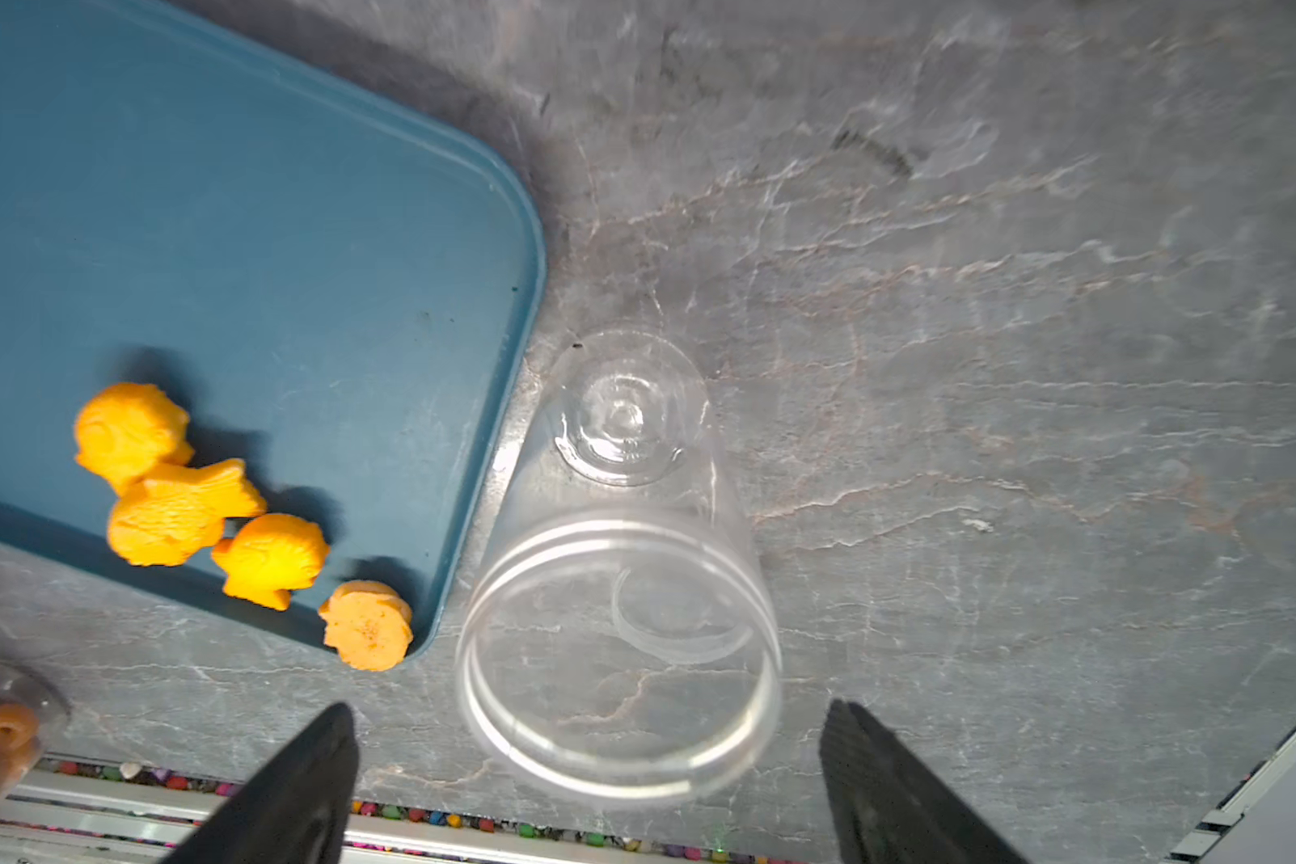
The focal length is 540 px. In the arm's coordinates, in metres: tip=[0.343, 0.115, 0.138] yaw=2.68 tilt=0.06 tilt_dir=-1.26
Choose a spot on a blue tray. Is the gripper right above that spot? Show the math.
Blue tray: pixel (101, 195)
Where the gripper would land: (606, 431)
Gap right in the image ≈ -0.176 m
Gap up in the image ≈ 0.078 m
Image right, in the arm's axes = (cos(yaw), sin(yaw)) = (cos(2.68), sin(2.68)) = (-0.895, 0.445)
Image up, in the arm's axes = (-sin(yaw), cos(yaw)) = (-0.445, -0.895)
Move = gap right × image right + gap up × image up = -0.176 × (-0.895, 0.445) + 0.078 × (-0.445, -0.895) = (0.123, -0.148) m
Goal = tip + move = (0.343, 0.115) + (0.123, -0.148) = (0.466, -0.033) m
Distance to move = √(0.123² + (-0.148)²) = 0.192 m
Lined up (within 0.02 m)? 0.192 ≥ 0.02, so no
